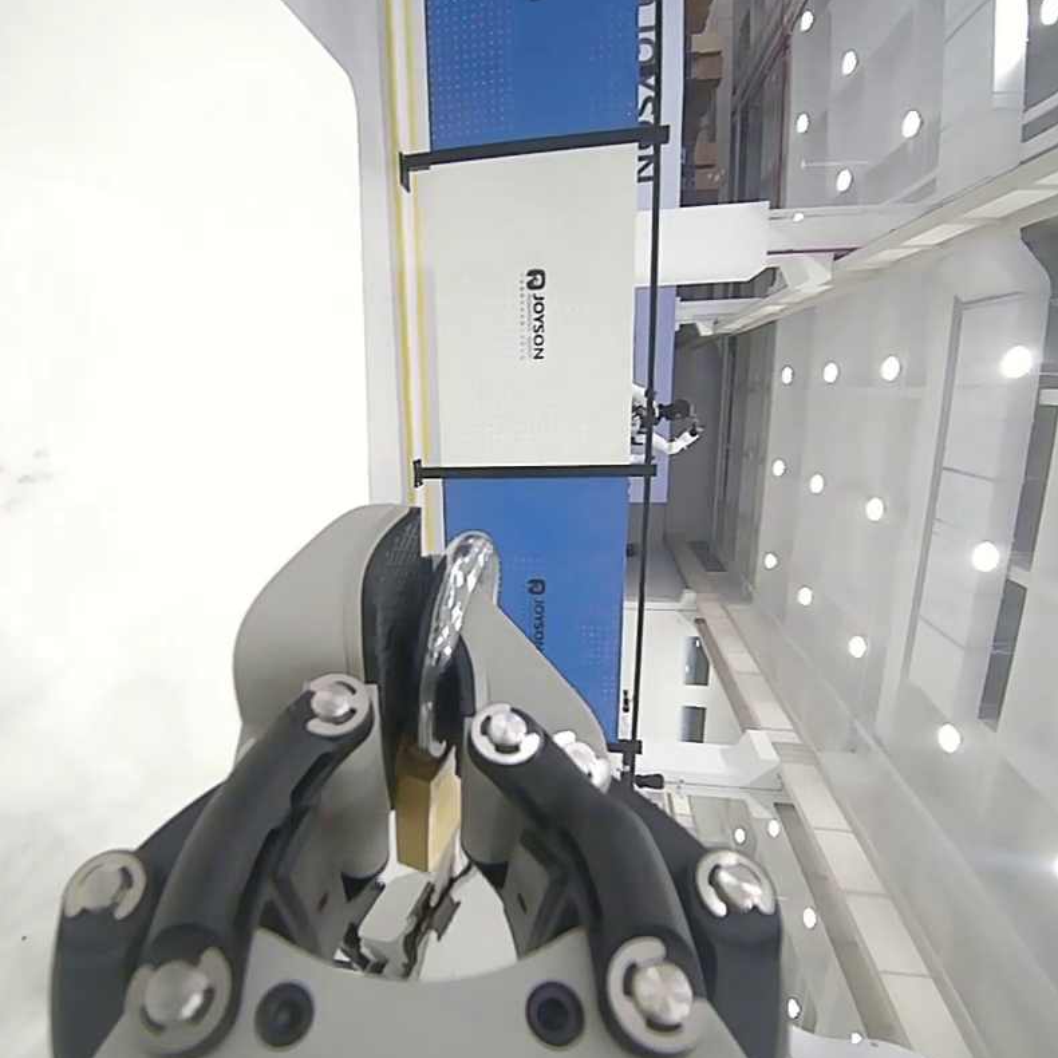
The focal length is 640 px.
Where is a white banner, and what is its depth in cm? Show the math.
Pixel: (529, 240)
Edges: (526, 157), (532, 464)
Apparent size = √((532 - 526)² + (464 - 157)²) = 307 px
Real size ≈ 146.7 cm
Distance = focal length × real size / apparent size = 640 × 146.7 / 307 = 305.8 cm
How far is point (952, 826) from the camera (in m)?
4.378
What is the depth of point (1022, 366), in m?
3.769
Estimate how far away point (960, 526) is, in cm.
433.7
